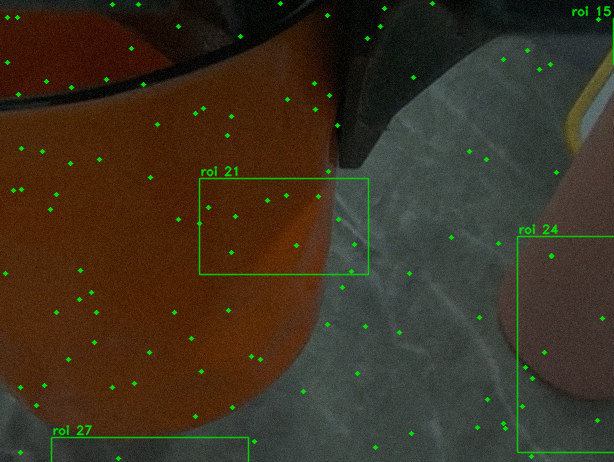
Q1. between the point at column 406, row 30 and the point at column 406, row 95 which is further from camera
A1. The point at column 406, row 95

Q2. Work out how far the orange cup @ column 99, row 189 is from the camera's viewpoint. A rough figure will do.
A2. 8 cm

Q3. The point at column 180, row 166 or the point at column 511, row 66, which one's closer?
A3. The point at column 180, row 166

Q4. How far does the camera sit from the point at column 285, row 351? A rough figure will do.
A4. 13 cm

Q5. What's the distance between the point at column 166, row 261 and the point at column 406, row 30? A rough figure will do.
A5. 4 cm

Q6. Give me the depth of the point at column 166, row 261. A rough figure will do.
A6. 9 cm

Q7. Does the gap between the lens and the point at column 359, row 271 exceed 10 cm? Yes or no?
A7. Yes

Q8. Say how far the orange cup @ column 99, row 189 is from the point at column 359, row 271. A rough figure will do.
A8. 17 cm

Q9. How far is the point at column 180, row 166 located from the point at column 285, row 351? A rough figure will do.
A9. 6 cm

